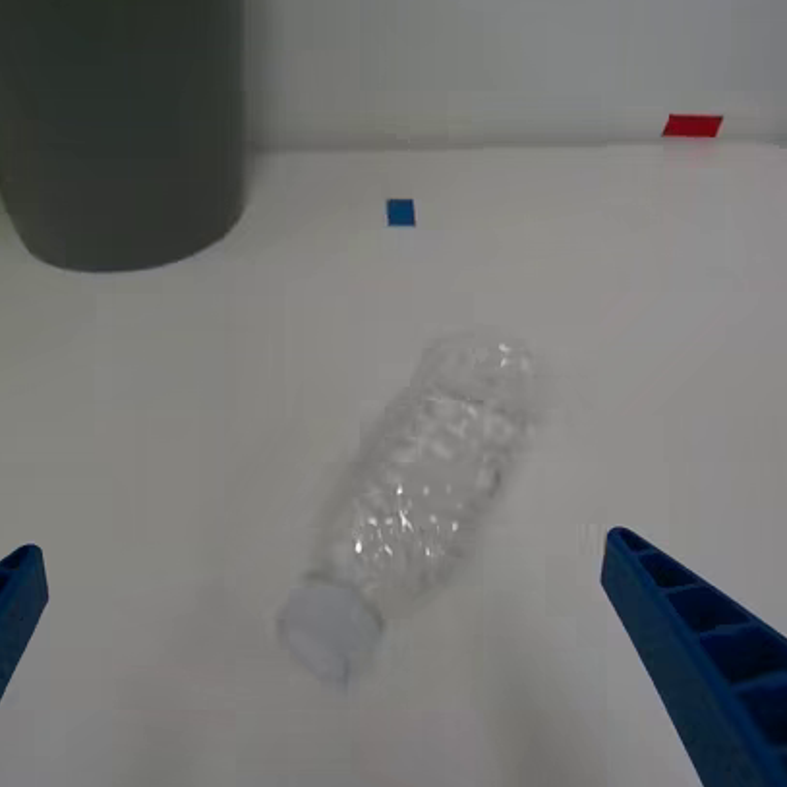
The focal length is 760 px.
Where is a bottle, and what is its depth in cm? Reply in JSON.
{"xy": [420, 486], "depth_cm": 34.2}
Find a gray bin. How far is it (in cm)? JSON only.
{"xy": [91, 18], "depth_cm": 37.5}
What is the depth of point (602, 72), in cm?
58.7
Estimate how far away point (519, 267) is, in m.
0.479
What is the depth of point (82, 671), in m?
0.277
